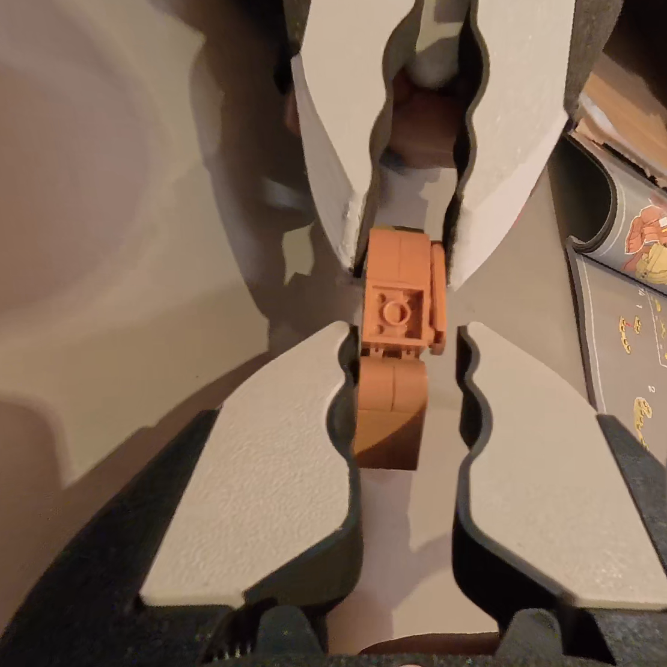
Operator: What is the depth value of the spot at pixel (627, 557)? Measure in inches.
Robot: Approximately 2.4 in.
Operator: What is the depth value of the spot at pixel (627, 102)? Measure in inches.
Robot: Approximately 16.1 in.
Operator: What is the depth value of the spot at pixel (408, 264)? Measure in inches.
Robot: Approximately 4.8 in.
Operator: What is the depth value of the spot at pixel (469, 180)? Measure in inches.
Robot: Approximately 4.8 in.
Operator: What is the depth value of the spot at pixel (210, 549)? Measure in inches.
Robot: Approximately 2.7 in.
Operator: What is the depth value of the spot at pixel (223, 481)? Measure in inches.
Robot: Approximately 3.2 in.
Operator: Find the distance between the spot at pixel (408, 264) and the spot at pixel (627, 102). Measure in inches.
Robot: Approximately 16.7 in.
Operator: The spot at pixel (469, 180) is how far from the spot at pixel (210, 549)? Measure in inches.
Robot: Approximately 3.9 in.
